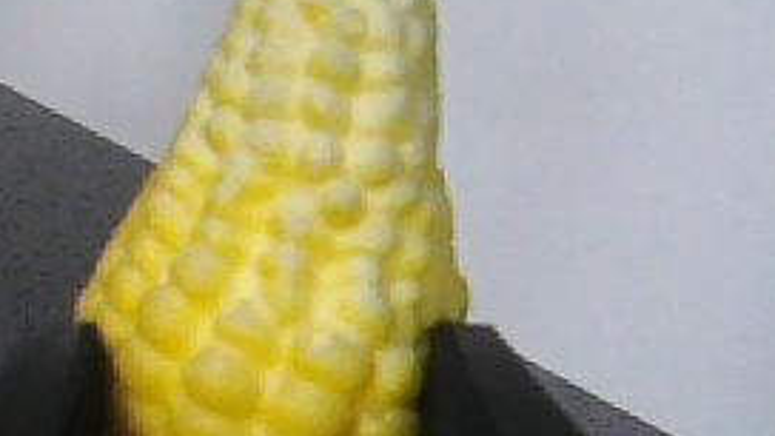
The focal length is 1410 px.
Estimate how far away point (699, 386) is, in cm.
57.3
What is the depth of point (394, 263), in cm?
10.5
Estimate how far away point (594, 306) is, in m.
0.59
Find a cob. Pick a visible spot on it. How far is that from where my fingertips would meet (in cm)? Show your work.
Where the fingertips would meet: at (268, 430), depth ≈ 12.0 cm
Cob: at (263, 297), depth ≈ 10.3 cm
Ahead = object depth - fingertip depth = 10.3 - 12.0 = -1.7 cm
Right of the fingertips ≈ 0.0 cm
Down from the fingertips ≈ -1.4 cm
Total distance = √(ahead² + right² + down²) = √((-1.7)² + 0.0² + (-1.4)²) = 2.2 cm
